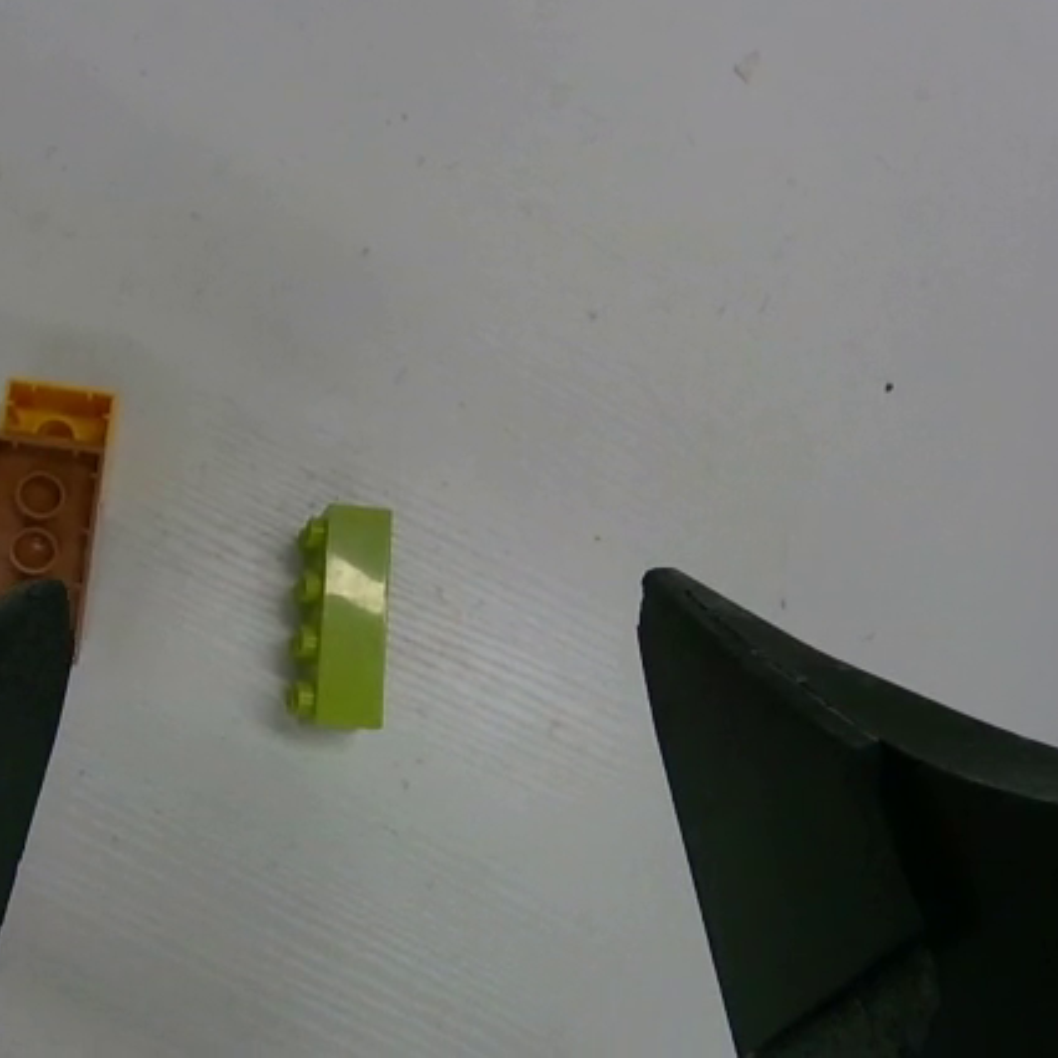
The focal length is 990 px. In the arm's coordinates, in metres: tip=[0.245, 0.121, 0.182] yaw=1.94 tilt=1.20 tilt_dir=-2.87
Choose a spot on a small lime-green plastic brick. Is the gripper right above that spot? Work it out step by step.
Small lime-green plastic brick: at (342, 591)
Where the gripper would land: (245, 694)
Offset right in the image ≈ 0.023 m
Offset up in the image ≈ 0.026 m
Image right, in the arm's axes = (cos(yaw), sin(yaw)) = (cos(1.94), sin(1.94)) = (-0.361, 0.933)
Image up, in the arm's axes = (-sin(yaw), cos(yaw)) = (-0.933, -0.361)
Move = offset right × image right + offset up × image up = 0.023 × (-0.361, 0.933) + 0.026 × (-0.933, -0.361) = (-0.033, 0.012) m
New position = tip + move = (0.245, 0.121) + (-0.033, 0.012) = (0.212, 0.133) m
Length of the move = √((-0.033)² + 0.012²) = 0.035 m
Lined up (within 0.02 m)? 0.035 ≥ 0.02, so no
